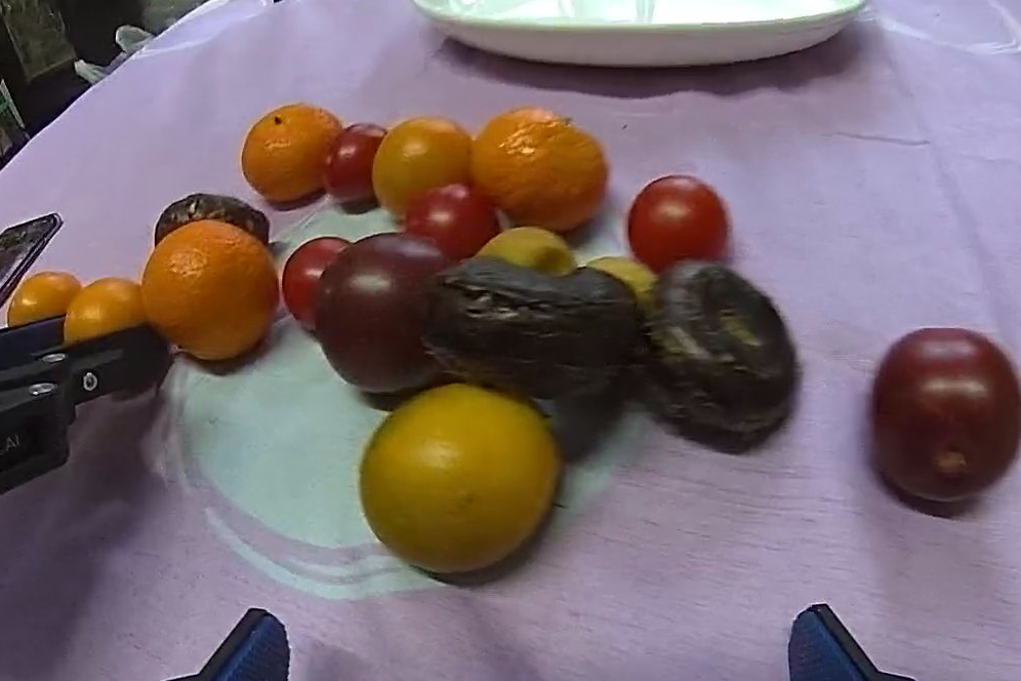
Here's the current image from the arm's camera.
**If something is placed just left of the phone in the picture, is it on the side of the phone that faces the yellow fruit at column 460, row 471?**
no

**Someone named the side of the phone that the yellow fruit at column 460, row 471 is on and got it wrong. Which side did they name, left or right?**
left

